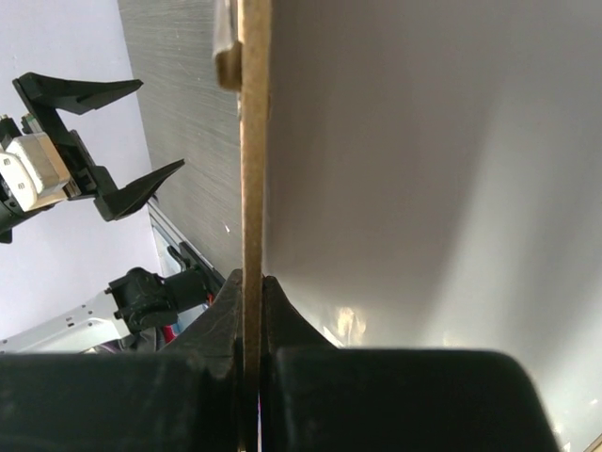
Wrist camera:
So which is further, the spot at (x=108, y=54) or the spot at (x=527, y=310)?
The spot at (x=108, y=54)
Would you say the spot at (x=323, y=112) or the spot at (x=150, y=72) is farther from the camera?
The spot at (x=150, y=72)
How far is the spot at (x=561, y=317) from where the picture was taken? Roughly is fine.
Approx. 0.21 m
Tell me the distance between the camera and the spot at (x=39, y=56). Roughly is fine.
Approx. 0.66 m
Find the depth of the spot at (x=118, y=271). Roughly is fine.
Approx. 0.91 m
How far does the spot at (x=561, y=317) sit from the spot at (x=150, y=72)? Roughly is fine.
Approx. 0.60 m
